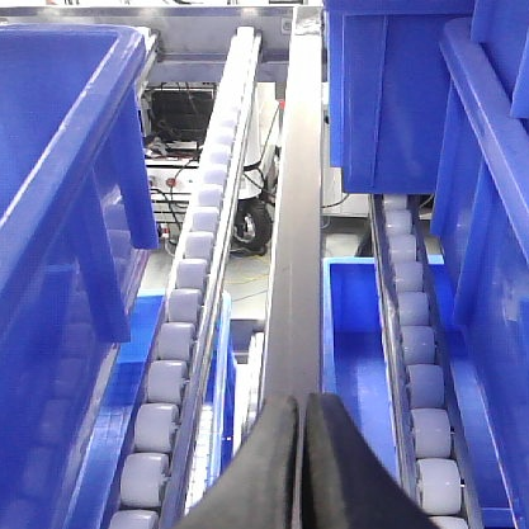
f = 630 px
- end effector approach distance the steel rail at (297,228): 38.3 cm
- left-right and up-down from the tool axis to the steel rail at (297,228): right: 0.1 cm; down: 6.8 cm
